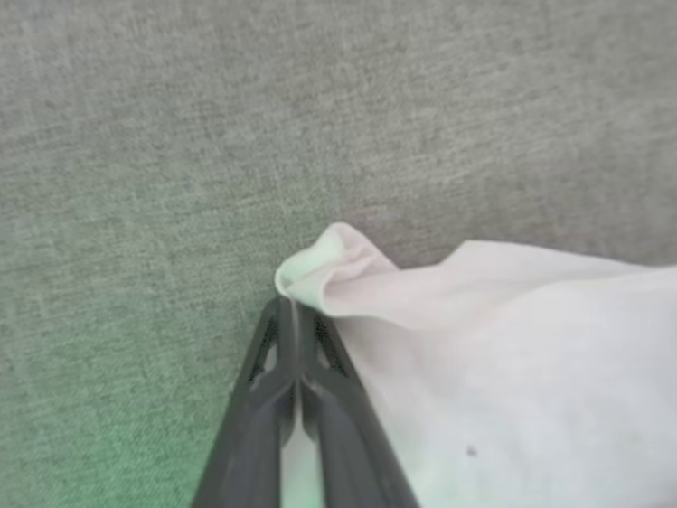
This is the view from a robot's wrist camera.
From the viewpoint of this photo, the white sleeve located at (536, 363) is 4 in away.
From the viewpoint of this photo, pixel (589, 160) is 4 in away.
From the viewpoint of this photo, pixel (62, 333) is 4 in away.
From the viewpoint of this photo, pixel (528, 309) is 4 in away.
From the viewpoint of this photo, pixel (185, 229) is 4 in away.
From the viewpoint of this photo, pixel (662, 229) is 4 in away.
